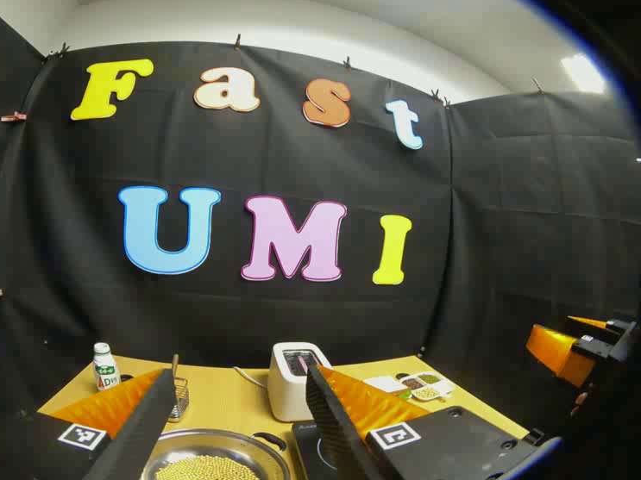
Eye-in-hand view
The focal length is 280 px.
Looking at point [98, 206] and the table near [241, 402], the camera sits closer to the table near [241, 402].
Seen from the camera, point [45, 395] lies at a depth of 46 centimetres.
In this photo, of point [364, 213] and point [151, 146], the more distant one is point [364, 213].
